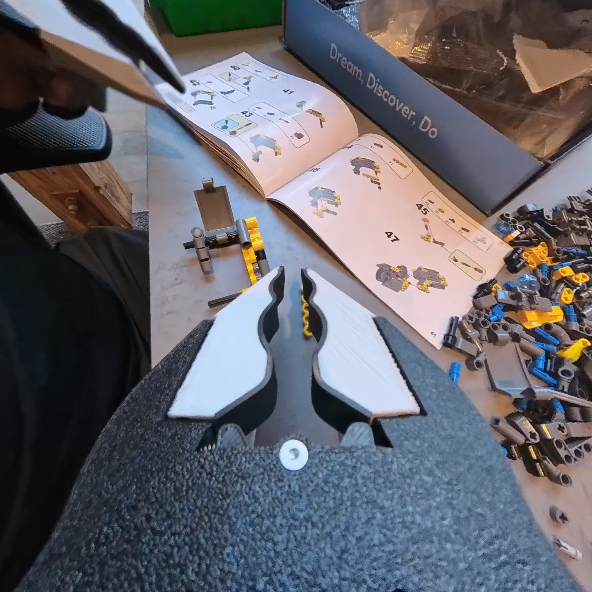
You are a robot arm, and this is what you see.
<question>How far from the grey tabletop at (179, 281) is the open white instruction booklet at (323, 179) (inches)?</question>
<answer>~5.7 inches</answer>
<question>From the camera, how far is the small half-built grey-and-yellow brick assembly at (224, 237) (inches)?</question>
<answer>~7.3 inches</answer>
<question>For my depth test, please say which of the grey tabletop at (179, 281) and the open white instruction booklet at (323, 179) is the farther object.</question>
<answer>the open white instruction booklet</answer>
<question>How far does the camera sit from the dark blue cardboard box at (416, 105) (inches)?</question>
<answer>~8.8 inches</answer>
